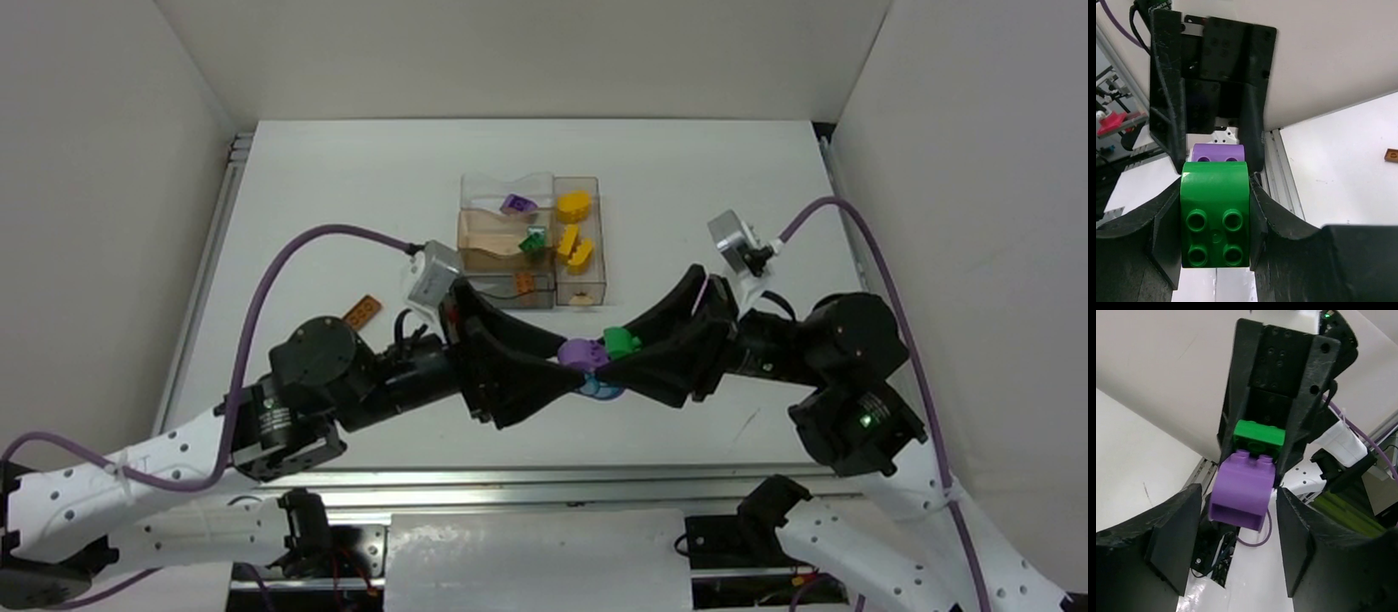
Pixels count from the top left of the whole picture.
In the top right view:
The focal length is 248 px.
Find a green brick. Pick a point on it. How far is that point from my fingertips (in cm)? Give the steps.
Where the fingertips would meet: at (1216, 181), depth ≈ 14.9 cm
Green brick: at (1214, 221), depth ≈ 11.2 cm
Ahead = object depth - fingertip depth = 11.2 - 14.9 = -3.7 cm
Right of the fingertips ≈ 0.0 cm
Down from the fingertips ≈ 1.4 cm
Straight-line distance = √(ahead² + right² + down²) = √((-3.7)² + 0.0² + 1.4²) = 4.0 cm
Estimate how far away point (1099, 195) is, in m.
2.54
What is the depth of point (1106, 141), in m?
2.64
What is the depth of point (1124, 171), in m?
1.04
